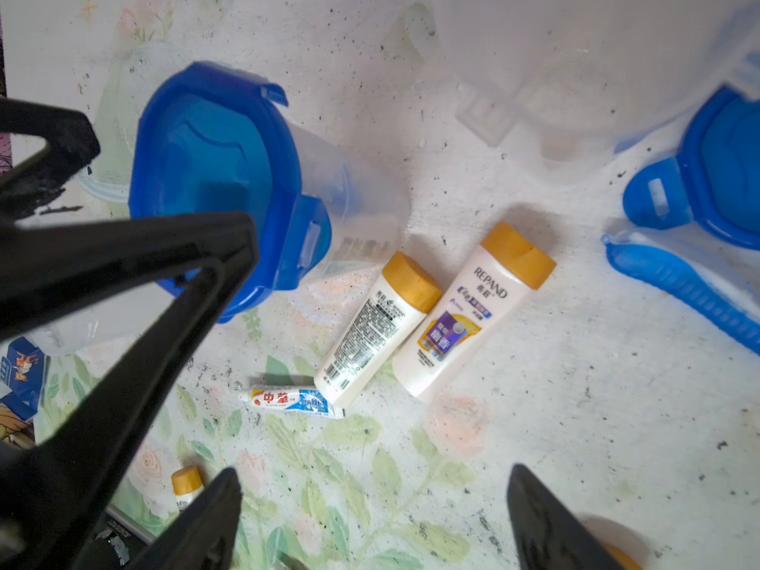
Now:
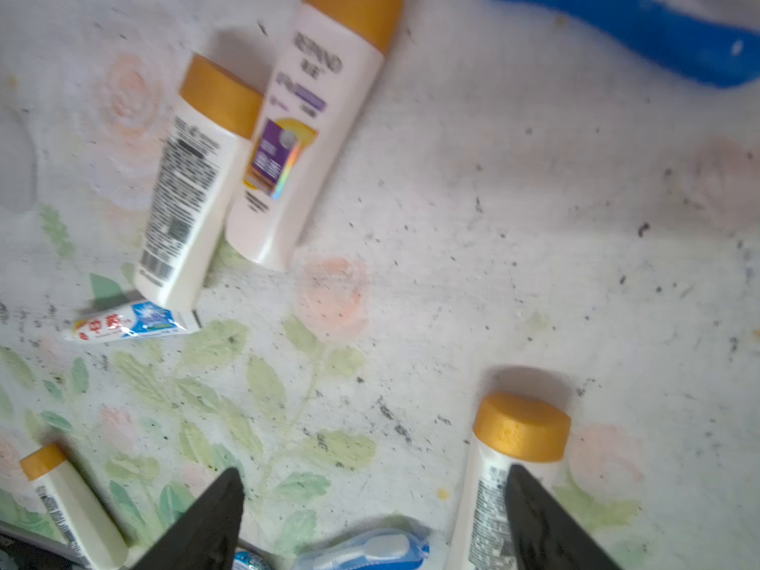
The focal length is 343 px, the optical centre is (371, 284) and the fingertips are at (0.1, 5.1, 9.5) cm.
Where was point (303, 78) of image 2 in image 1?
[477, 295]
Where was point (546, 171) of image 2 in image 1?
[645, 383]
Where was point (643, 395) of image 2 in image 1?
out of view
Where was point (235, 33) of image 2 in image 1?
[423, 238]
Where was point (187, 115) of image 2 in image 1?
[385, 290]
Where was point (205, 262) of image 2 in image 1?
[368, 379]
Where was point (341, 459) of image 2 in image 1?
[436, 549]
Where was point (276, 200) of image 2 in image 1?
[441, 363]
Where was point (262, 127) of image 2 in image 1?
[439, 313]
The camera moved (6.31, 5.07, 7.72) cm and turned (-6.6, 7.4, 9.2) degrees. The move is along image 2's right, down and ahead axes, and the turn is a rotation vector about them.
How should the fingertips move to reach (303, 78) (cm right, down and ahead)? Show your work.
Match in image 1: (477, 295)
Lens distortion: small, but non-square pixels can throw off triangulation
Depth by eye ≈ 13.8 cm
Right of the camera ≈ -2.7 cm
Down from the camera ≈ -7.8 cm
Offset = (right, down, depth) − fingertips = (-2.7, -7.8, 13.8) − (0.1, 5.1, 9.5) = (-2.8, -12.9, 4.3) cm
If I closed now, would that point be between the fingertips? no
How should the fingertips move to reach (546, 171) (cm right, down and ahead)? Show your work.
Match in image 1: (645, 383)
Lens distortion: small, but non-square pixels can throw off triangulation
Depth by eye ≈ 14.6 cm
Right of the camera ≈ 7.5 cm
Down from the camera ≈ -4.5 cm
Offset = (right, down, depth) − fingertips = (7.5, -4.5, 14.6) − (0.1, 5.1, 9.5) = (7.4, -9.6, 5.1) cm
If I closed now, would that point be between the fingertips? no
